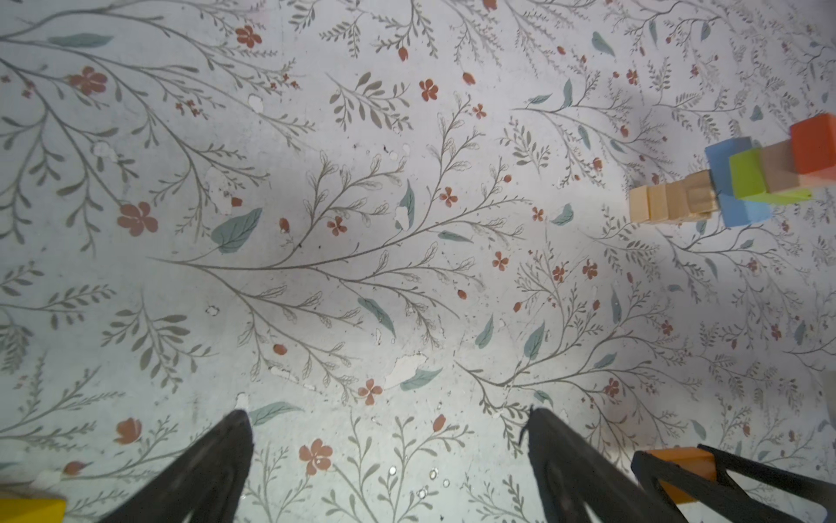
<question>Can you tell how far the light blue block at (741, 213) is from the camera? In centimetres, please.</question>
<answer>21.3 cm</answer>
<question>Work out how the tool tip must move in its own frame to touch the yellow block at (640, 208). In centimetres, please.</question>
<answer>right 23.2 cm, up 0.4 cm and forward 20.0 cm</answer>
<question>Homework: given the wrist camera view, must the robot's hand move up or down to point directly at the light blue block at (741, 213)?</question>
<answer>up</answer>
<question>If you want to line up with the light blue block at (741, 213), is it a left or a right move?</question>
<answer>right</answer>
